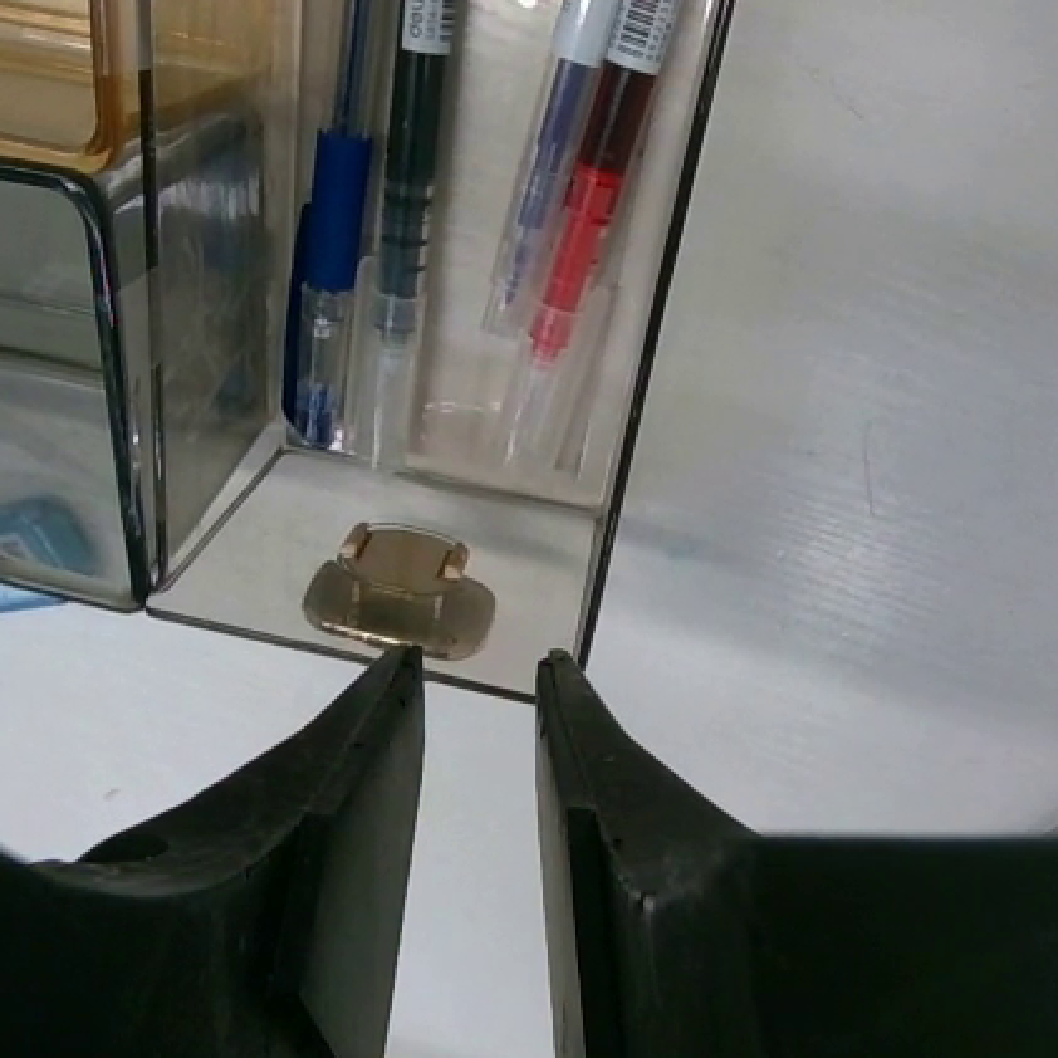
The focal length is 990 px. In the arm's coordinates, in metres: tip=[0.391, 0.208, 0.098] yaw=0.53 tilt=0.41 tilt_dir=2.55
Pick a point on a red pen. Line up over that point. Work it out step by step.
Red pen: pixel (534, 423)
Where the gripper would land: (557, 458)
Gap right in the picture ≈ -0.004 m
Gap up in the picture ≈ 0.008 m
Picture right, in the arm's axes = (cos(yaw), sin(yaw)) = (cos(0.53), sin(0.53)) = (0.863, 0.506)
Picture up, in the arm's axes = (-sin(yaw), cos(yaw)) = (-0.506, 0.863)
Move = gap right × picture right + gap up × picture up = -0.004 × (0.863, 0.506) + 0.008 × (-0.506, 0.863) = (-0.008, 0.005) m
New position = tip + move = (0.391, 0.208) + (-0.008, 0.005) = (0.383, 0.213) m
Length of the move = √((-0.008)² + 0.005²) = 0.009 m
Already lined up (within 0.02 m)? 0.009 < 0.02, so yes
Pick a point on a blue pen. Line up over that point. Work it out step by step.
Blue pen: pixel (579, 16)
Where the gripper would land: (557, 458)
Gap right in the picture ≈ 0.004 m
Gap up in the picture ≈ 0.087 m
Picture right, in the arm's axes = (cos(yaw), sin(yaw)) = (cos(0.53), sin(0.53)) = (0.863, 0.506)
Picture up, in the arm's axes = (-sin(yaw), cos(yaw)) = (-0.506, 0.863)
Move = gap right × picture right + gap up × picture up = 0.004 × (0.863, 0.506) + 0.087 × (-0.506, 0.863) = (-0.041, 0.077) m
New position = tip + move = (0.391, 0.208) + (-0.041, 0.077) = (0.350, 0.285) m
Length of the move = √((-0.041)² + 0.077²) = 0.087 m
Already lined up (within 0.02 m)? 0.087 ≥ 0.02, so no
